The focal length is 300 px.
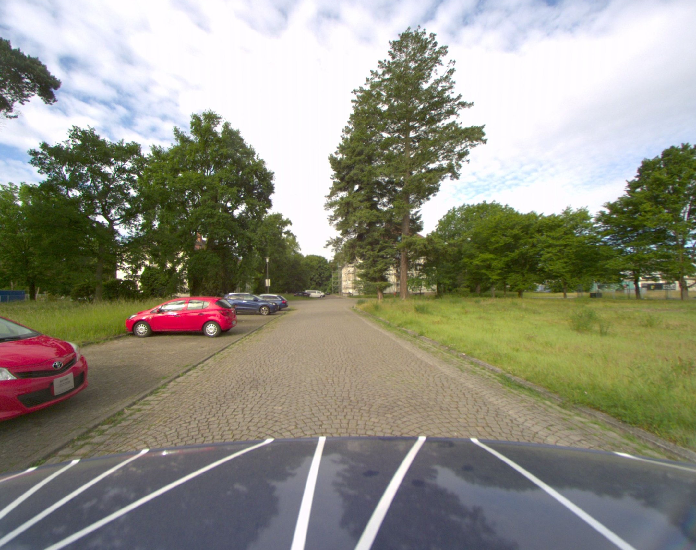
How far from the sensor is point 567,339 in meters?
9.41

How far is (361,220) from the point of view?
3032cm

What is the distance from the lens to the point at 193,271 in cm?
3542

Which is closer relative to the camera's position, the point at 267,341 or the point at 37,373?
the point at 37,373

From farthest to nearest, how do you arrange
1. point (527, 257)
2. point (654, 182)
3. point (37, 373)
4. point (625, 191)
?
point (527, 257), point (625, 191), point (654, 182), point (37, 373)

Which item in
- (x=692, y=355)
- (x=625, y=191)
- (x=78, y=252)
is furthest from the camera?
(x=625, y=191)

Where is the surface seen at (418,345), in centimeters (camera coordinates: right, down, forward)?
(219, 226, 949)

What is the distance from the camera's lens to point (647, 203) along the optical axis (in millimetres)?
23201

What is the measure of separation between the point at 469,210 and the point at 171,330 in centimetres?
5727

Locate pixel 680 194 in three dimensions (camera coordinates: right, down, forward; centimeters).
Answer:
(2238, -535, 2246)

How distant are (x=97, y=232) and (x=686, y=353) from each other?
3373 cm

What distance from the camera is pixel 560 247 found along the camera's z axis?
32.5m

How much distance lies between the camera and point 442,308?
19.9 metres

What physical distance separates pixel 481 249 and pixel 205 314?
4120 centimetres

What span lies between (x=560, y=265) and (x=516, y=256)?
10.0 m

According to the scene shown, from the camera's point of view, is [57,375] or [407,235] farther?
[407,235]

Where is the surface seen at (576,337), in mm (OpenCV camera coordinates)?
(7344, 2062, 10189)

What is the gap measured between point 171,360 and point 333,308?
20504mm

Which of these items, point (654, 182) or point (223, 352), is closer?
point (223, 352)

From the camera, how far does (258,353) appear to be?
26.1 ft

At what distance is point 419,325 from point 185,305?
9001 millimetres

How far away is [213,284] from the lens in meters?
55.0

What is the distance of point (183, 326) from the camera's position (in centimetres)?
1002
